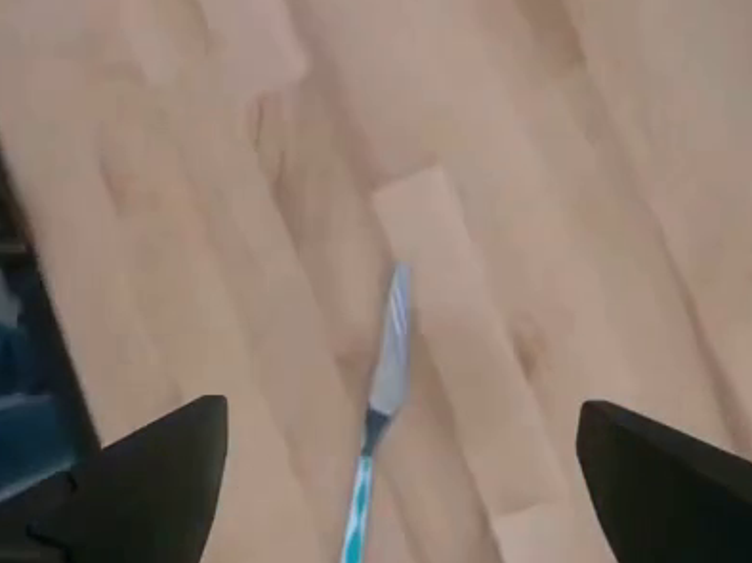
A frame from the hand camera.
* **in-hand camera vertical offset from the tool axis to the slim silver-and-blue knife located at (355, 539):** down 174 mm
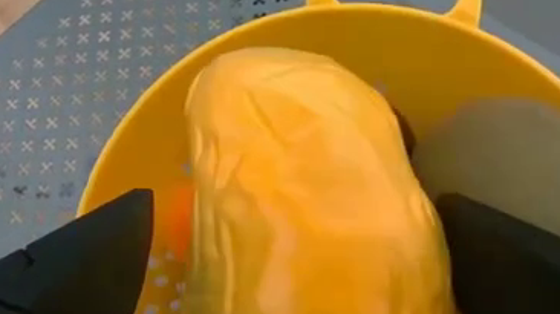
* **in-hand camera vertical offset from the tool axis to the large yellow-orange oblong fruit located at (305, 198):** up 11 mm
